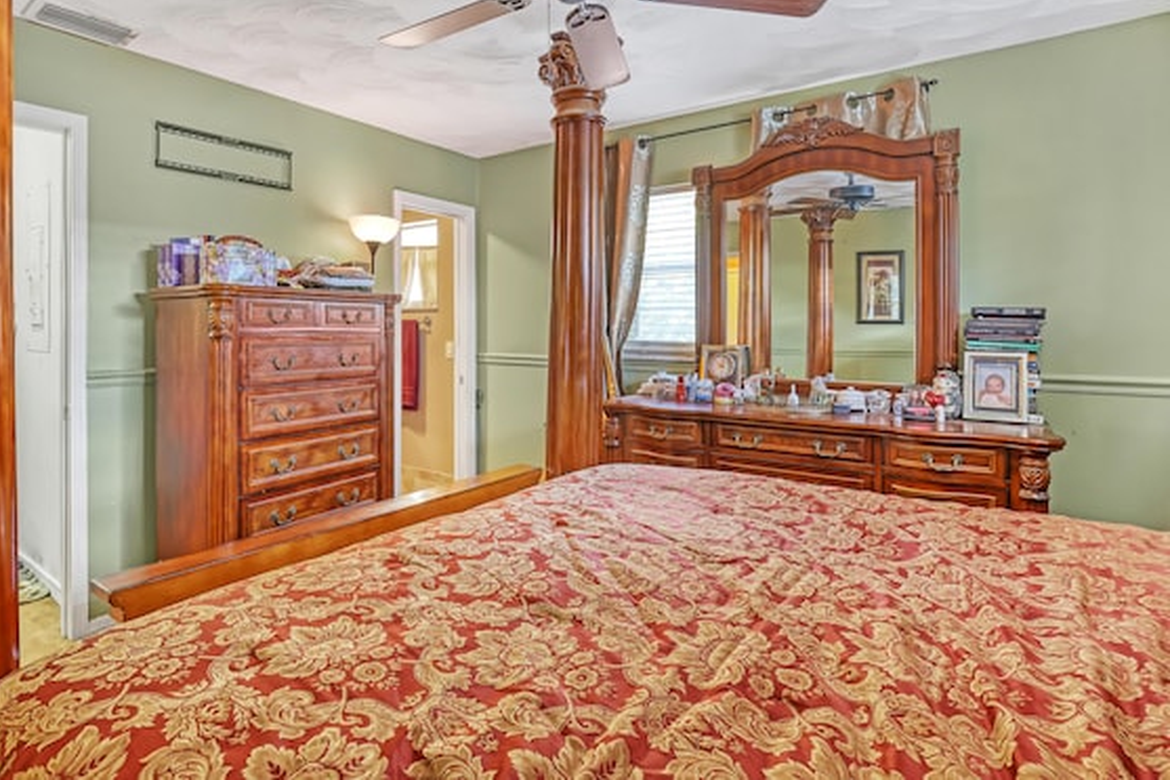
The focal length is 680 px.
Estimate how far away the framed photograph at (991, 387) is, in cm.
268.9
